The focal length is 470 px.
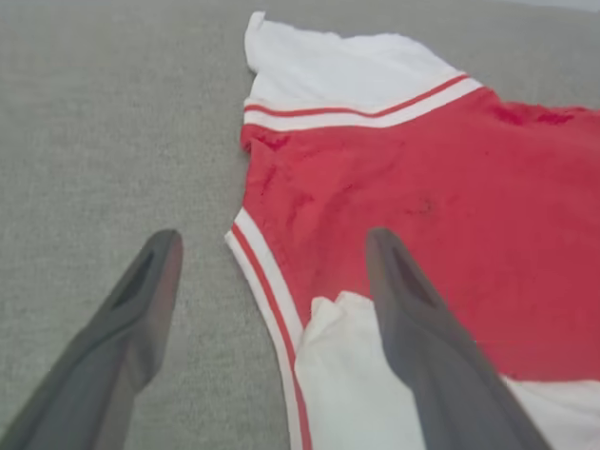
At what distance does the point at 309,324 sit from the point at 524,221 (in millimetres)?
143

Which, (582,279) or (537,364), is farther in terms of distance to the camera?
(582,279)

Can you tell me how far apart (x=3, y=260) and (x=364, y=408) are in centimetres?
15.7

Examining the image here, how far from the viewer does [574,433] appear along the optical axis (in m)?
0.187

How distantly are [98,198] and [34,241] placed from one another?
0.034 metres

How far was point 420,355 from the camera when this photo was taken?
7.5 centimetres

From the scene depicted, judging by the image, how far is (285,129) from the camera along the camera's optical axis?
0.834 feet

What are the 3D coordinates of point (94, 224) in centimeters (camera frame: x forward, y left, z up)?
(20.8, 9.2, 0.1)

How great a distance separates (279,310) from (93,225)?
0.091 m

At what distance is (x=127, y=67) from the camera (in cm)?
28.1

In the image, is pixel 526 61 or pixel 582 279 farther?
pixel 526 61

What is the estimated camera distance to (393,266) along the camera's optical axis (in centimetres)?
9.1

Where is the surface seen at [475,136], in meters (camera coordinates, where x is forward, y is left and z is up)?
(0.293, -0.111, 0.056)

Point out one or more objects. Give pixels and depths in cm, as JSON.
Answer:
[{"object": "garment", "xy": [541, 208], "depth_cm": 26.7}]

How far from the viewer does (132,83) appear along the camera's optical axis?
0.891ft

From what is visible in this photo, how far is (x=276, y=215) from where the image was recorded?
0.213 m

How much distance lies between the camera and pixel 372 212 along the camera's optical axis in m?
0.236

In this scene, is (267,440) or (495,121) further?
(495,121)
